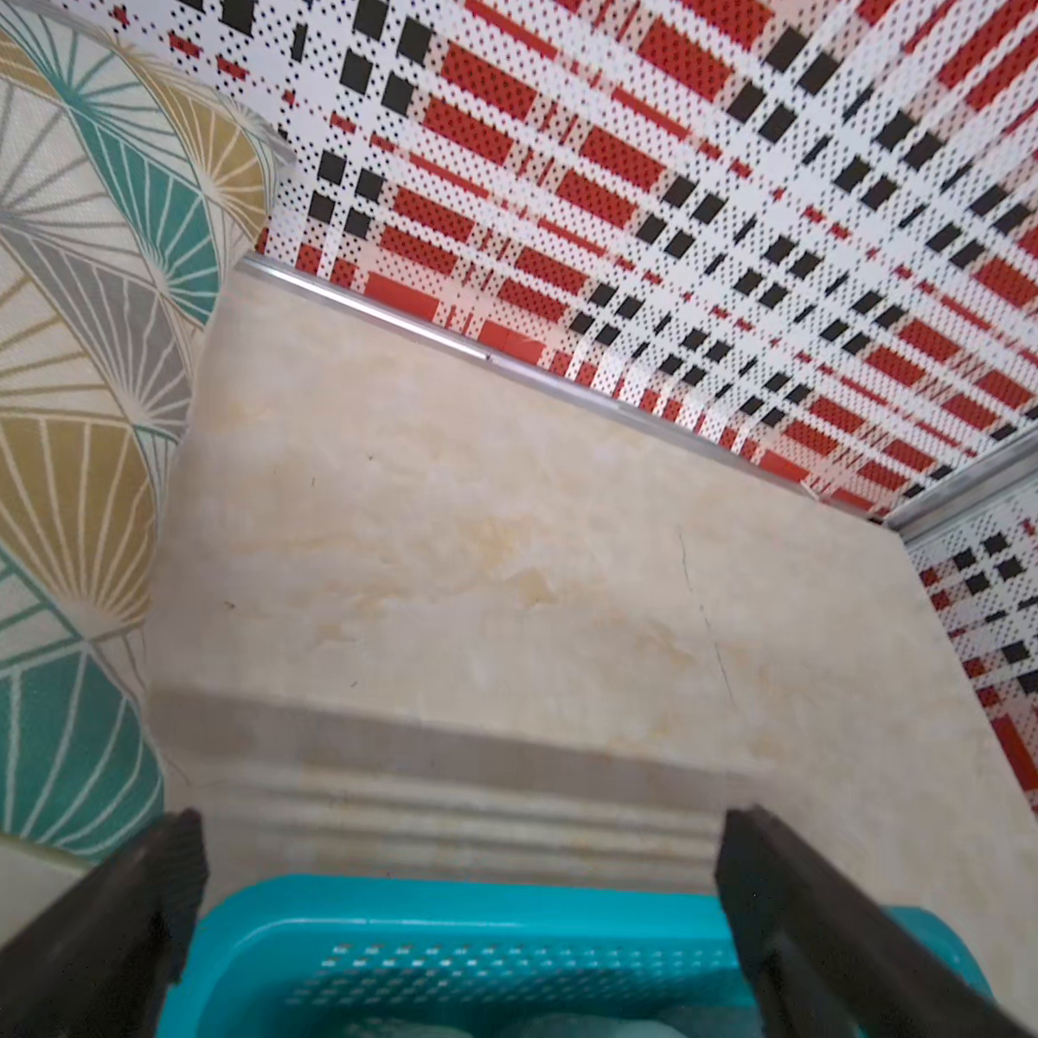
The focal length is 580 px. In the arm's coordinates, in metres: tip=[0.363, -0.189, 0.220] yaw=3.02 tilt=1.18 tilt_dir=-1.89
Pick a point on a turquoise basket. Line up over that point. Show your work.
Turquoise basket: at (314, 949)
Where the gripper would land: (302, 912)
Error right in the image ≈ 0.010 m
Error up in the image ≈ -0.007 m
Image right, in the arm's axes = (cos(yaw), sin(yaw)) = (cos(3.02), sin(3.02)) = (-0.993, 0.121)
Image up, in the arm's axes = (-sin(yaw), cos(yaw)) = (-0.121, -0.993)
Move = error right * image right + error up * image up = 0.010 * (-0.993, 0.121) + (-0.007) * (-0.121, -0.993) = (-0.009, 0.008) m
Target = tip + move = (0.363, -0.189) + (-0.009, 0.008) = (0.354, -0.181) m
Length of the move = sqrt((-0.009)^2 + 0.008^2) = 0.012 m
Already lined up (within 0.02 m)? 0.012 < 0.02, so yes
